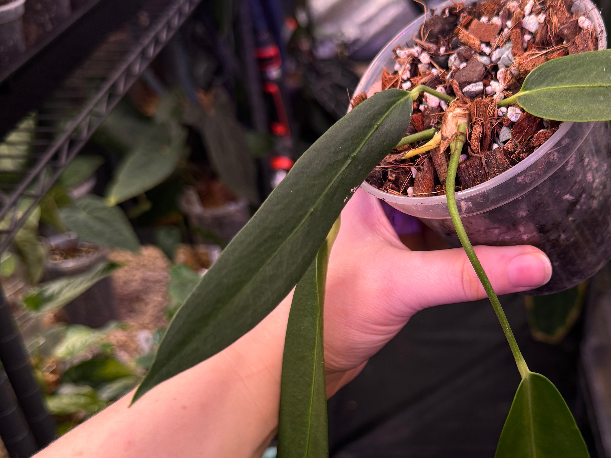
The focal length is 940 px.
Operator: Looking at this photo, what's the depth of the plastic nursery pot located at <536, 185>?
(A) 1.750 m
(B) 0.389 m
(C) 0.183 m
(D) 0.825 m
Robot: B
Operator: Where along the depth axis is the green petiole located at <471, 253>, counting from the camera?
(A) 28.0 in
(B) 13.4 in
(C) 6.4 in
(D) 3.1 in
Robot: B
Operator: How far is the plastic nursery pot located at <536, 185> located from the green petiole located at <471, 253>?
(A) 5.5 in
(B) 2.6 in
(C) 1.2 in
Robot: B
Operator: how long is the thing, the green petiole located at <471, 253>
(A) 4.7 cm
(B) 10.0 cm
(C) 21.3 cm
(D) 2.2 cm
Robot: B
